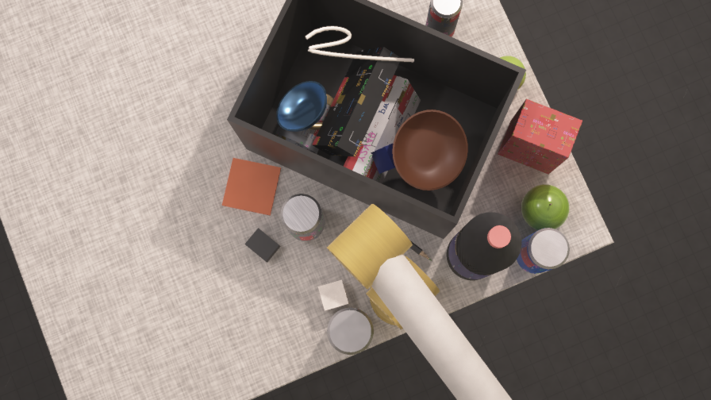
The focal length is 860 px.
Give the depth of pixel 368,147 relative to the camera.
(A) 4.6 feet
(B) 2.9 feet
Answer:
A
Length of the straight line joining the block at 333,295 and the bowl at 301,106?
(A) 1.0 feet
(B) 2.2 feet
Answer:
A
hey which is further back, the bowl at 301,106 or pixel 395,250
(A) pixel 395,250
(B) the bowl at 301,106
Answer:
B
